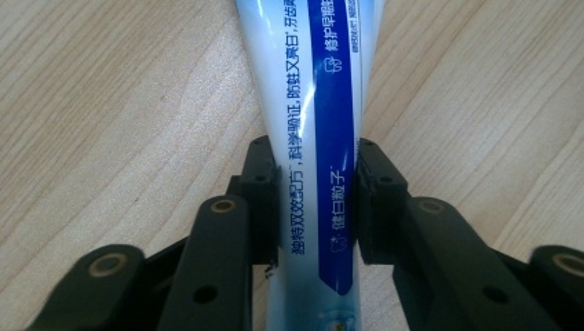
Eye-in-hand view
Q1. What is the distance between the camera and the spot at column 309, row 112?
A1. Around 0.085 m

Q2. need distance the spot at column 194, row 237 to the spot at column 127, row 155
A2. Around 0.067 m

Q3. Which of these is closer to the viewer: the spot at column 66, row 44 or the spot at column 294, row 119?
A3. The spot at column 294, row 119

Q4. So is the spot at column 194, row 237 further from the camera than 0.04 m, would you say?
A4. Yes

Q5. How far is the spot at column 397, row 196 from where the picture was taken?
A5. Around 0.078 m

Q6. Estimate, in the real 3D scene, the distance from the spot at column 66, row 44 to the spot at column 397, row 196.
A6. Around 0.126 m

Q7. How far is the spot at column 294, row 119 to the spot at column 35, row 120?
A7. Around 0.099 m

